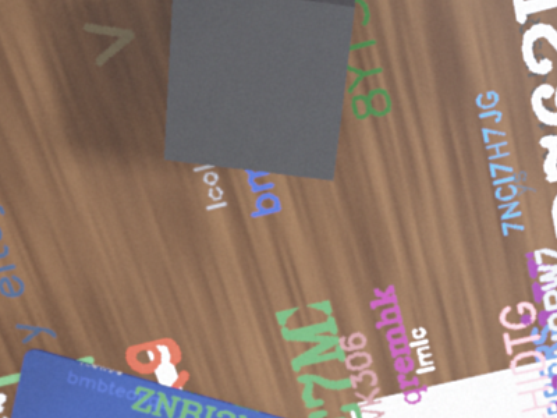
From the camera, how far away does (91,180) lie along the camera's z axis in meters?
0.224

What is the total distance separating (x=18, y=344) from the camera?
0.790 ft

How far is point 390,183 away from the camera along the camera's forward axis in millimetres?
217

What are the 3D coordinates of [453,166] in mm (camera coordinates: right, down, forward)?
(45, -11, 214)

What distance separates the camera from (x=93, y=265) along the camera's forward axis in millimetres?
231

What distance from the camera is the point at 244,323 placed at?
23.3cm

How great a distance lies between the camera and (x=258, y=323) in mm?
233

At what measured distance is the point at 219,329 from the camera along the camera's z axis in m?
0.234

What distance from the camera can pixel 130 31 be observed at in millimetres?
212

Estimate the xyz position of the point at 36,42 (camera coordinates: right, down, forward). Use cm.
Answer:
(-5.9, -4.1, 21.5)
